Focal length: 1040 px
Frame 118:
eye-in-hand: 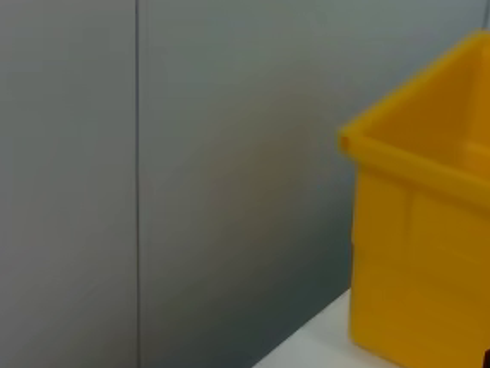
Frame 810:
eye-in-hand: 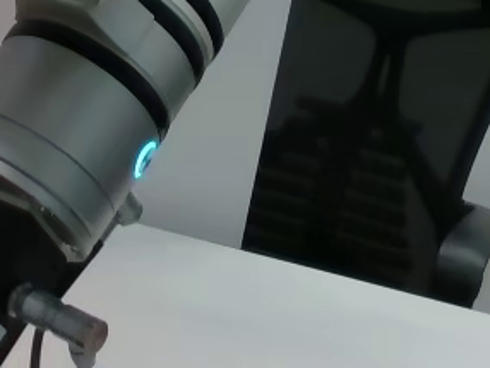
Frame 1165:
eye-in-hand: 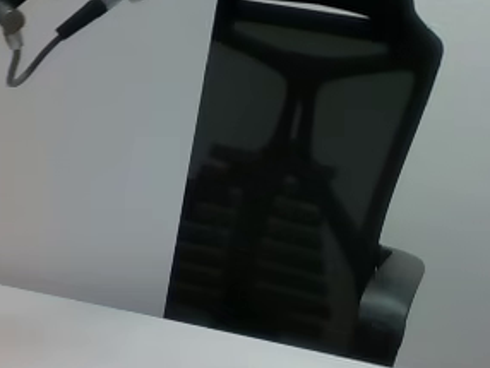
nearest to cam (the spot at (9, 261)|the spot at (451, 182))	the spot at (9, 261)
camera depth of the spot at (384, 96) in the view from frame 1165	1737 mm
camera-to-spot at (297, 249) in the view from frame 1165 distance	1728 mm
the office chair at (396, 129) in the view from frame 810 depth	1766 mm
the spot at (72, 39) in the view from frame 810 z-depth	294 mm
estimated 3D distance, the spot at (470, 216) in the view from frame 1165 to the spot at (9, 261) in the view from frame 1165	1840 mm
